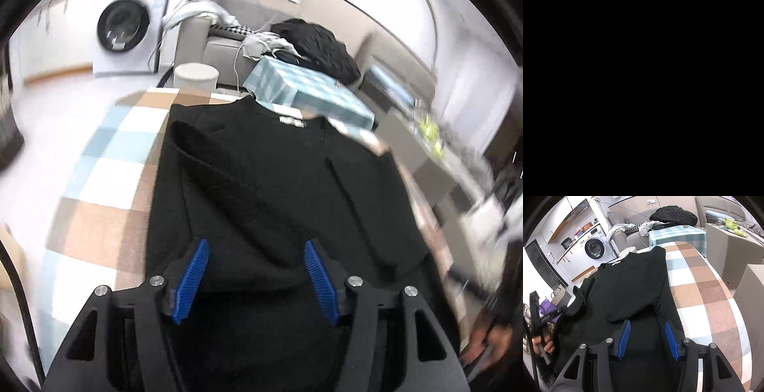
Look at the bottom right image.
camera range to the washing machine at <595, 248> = 153.9 cm
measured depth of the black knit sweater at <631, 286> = 26.2 cm
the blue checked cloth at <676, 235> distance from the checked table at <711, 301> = 86.2 cm
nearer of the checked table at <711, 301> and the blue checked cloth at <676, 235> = the checked table
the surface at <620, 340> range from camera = 8.0 cm
